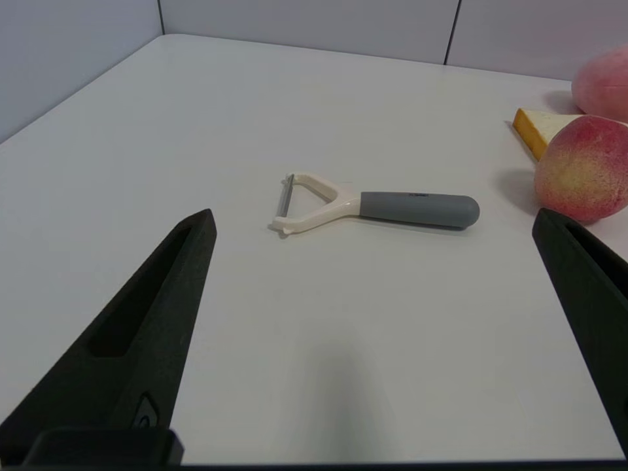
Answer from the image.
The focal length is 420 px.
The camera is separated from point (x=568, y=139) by 28.5 cm.
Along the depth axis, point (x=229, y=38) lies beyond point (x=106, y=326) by 51.3 cm.
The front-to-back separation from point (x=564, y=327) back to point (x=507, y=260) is 4.2 cm.
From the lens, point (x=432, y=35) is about 55.6 cm away.
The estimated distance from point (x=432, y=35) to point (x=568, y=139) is 33.8 cm.
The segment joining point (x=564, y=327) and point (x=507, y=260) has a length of 5.8 cm.
